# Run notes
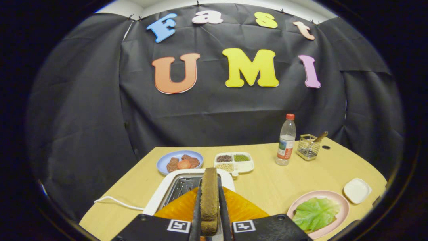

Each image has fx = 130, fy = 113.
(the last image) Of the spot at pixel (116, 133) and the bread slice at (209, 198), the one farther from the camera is the spot at pixel (116, 133).
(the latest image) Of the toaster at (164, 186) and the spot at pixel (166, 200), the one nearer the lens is the spot at pixel (166, 200).
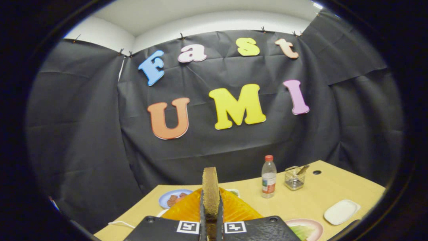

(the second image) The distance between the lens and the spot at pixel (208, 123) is 0.843 m.
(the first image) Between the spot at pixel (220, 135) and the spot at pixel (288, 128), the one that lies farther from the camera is the spot at pixel (220, 135).
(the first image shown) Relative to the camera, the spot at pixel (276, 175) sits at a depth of 0.388 m.
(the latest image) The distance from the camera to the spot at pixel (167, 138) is 0.830 m.
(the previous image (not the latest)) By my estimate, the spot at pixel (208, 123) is 0.777 m from the camera.
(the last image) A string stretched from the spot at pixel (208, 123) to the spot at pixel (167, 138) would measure 0.306 m.
